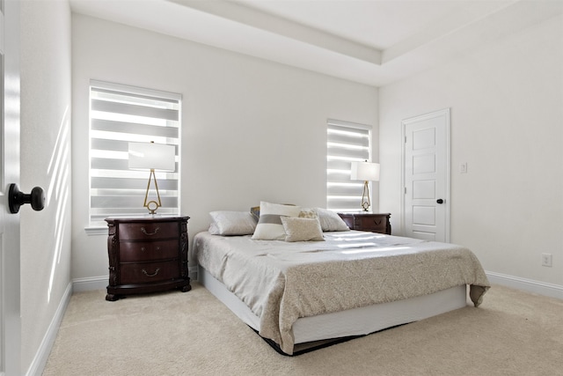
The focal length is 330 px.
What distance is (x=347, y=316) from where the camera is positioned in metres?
2.16

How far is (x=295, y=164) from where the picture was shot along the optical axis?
4500mm

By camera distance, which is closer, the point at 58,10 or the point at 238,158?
the point at 58,10

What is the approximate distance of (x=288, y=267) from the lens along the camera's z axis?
6.63ft

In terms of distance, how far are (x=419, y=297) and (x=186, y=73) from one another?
3287mm

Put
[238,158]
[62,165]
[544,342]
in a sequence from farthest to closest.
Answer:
[238,158] > [62,165] > [544,342]

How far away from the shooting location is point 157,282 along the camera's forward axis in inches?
125

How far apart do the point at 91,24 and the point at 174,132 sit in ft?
4.29

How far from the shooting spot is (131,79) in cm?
352

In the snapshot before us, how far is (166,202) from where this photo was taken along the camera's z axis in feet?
12.2

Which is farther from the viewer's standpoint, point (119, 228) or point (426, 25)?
point (426, 25)

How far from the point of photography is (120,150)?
351 cm

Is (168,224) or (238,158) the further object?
(238,158)

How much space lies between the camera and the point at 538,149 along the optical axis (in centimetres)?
339

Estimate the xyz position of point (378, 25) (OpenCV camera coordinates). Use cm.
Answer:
(111, -185, 379)

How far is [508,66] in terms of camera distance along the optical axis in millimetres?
3635

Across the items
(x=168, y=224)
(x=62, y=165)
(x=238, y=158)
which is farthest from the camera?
(x=238, y=158)

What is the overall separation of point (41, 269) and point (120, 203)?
1.69 metres

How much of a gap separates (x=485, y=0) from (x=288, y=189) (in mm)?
2898

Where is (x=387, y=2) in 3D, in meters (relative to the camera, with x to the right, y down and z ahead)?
(1.07, -1.87, 3.34)

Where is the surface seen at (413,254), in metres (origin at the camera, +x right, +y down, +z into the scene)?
(1.00, 0.50, 2.49)

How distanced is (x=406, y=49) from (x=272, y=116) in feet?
6.05

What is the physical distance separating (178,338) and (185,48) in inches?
121
